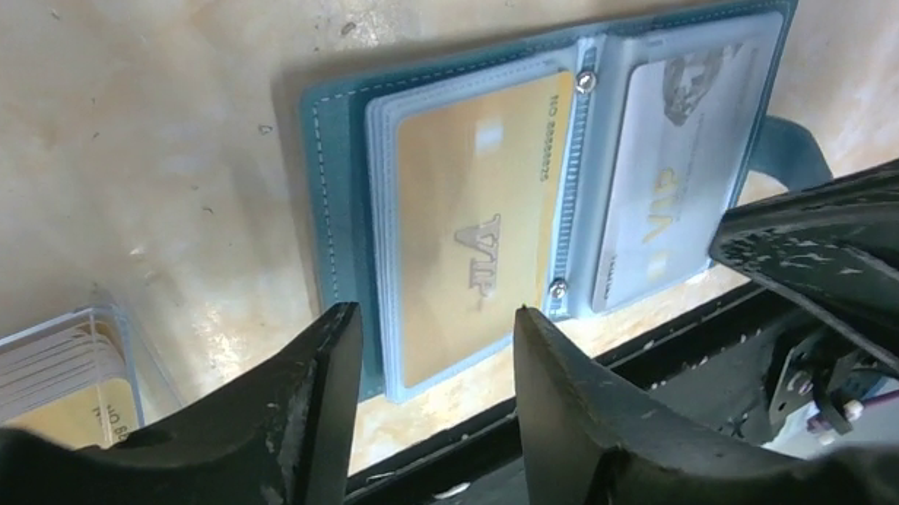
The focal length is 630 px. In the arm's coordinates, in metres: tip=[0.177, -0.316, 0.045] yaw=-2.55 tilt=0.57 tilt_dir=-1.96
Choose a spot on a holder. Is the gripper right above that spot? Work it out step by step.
Holder: pixel (332, 184)
Going straight down, the gripper lands at: (391, 275)
Gap right in the picture: about -0.012 m
Gap up in the picture: about 0.026 m
Picture right, in the arm's axes = (cos(yaw), sin(yaw)) = (cos(-2.55), sin(-2.55)) = (-0.830, -0.558)
Picture up, in the arm's axes = (-sin(yaw), cos(yaw)) = (0.558, -0.830)
Move = gap right * picture right + gap up * picture up = -0.012 * (-0.830, -0.558) + 0.026 * (0.558, -0.830) = (0.024, -0.015) m
Goal = tip + move = (0.177, -0.316) + (0.024, -0.015) = (0.201, -0.331) m
Distance to move = sqrt(0.024^2 + (-0.015)^2) = 0.028 m
Lined up (within 0.02 m)? 0.028 >= 0.02, so no
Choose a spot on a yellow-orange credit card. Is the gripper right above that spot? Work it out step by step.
Yellow-orange credit card: pixel (475, 228)
Going straight down, the gripper lands at: (391, 275)
Gap right in the picture: about 0.025 m
Gap up in the picture: about 0.007 m
Picture right, in the arm's axes = (cos(yaw), sin(yaw)) = (cos(-2.55), sin(-2.55)) = (-0.830, -0.558)
Picture up, in the arm's axes = (-sin(yaw), cos(yaw)) = (0.558, -0.830)
Move = gap right * picture right + gap up * picture up = 0.025 * (-0.830, -0.558) + 0.007 * (0.558, -0.830) = (-0.017, -0.020) m
Goal = tip + move = (0.177, -0.316) + (-0.017, -0.020) = (0.160, -0.336) m
Distance to move = sqrt((-0.017)^2 + (-0.020)^2) = 0.026 m
Lined up (within 0.02 m)? 0.026 >= 0.02, so no
